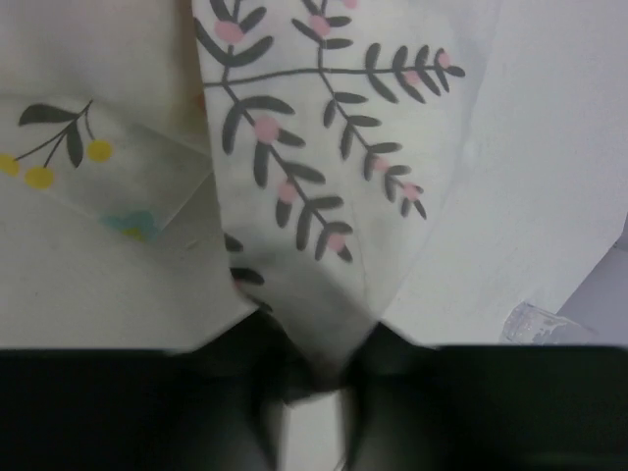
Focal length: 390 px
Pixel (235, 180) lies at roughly 4 inches from the camera.
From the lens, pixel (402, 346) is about 3 inches away.
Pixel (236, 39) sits 4 inches from the camera.
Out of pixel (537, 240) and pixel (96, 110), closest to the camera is pixel (96, 110).
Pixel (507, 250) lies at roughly 14 inches from the camera.
